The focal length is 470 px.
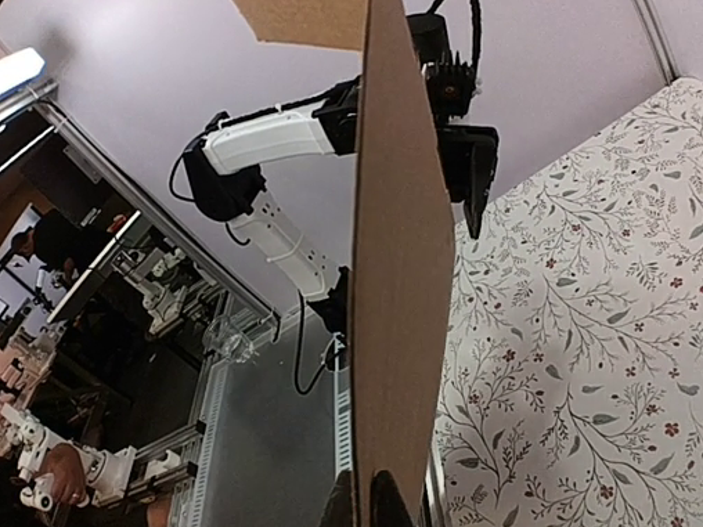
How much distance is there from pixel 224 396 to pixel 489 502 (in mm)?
698

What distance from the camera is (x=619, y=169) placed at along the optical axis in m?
0.699

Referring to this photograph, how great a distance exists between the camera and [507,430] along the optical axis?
21.47 inches

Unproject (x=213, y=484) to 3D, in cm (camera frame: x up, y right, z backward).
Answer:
(-43.5, -27.0, -83.4)

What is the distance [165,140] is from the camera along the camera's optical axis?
2.711 ft

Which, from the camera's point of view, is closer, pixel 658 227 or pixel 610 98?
pixel 658 227

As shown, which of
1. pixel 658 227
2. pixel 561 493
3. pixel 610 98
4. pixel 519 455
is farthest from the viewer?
pixel 610 98

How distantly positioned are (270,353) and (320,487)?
15.98 inches

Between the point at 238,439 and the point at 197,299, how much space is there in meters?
0.730

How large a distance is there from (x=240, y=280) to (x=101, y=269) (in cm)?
34.3

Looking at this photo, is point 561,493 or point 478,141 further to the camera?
point 561,493

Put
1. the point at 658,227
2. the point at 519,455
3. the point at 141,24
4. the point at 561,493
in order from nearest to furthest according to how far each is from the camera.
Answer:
the point at 561,493 → the point at 519,455 → the point at 658,227 → the point at 141,24

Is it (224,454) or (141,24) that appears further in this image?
(224,454)

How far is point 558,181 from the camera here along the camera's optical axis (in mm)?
786

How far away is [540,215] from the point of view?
76.4 cm

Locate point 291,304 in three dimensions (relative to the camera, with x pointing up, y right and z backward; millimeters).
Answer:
(-97, -140, -1091)

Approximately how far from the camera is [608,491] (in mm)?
407

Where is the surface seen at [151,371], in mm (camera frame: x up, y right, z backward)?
(-890, -1634, -3574)

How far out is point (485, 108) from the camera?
816 mm

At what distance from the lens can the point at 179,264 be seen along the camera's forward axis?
1.503 meters

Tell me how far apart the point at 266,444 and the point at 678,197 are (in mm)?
808

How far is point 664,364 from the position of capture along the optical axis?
454mm

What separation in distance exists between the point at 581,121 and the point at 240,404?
0.916 meters
